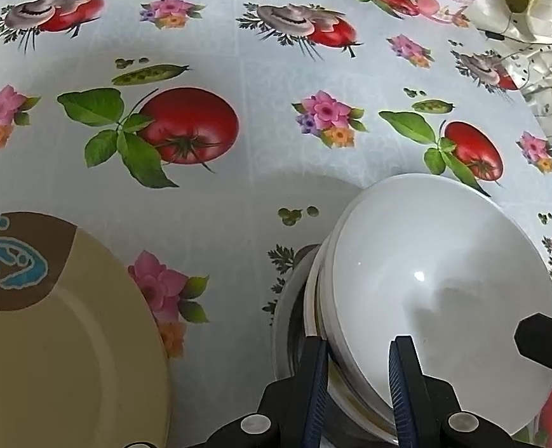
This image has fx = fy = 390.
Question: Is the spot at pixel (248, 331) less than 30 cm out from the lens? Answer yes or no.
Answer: Yes

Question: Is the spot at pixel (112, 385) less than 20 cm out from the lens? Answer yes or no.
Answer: Yes

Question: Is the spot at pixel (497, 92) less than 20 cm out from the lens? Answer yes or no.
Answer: No

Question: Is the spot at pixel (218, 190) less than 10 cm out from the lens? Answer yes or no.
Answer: No

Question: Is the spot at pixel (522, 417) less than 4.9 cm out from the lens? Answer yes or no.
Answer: No

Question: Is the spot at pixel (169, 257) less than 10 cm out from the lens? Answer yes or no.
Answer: No

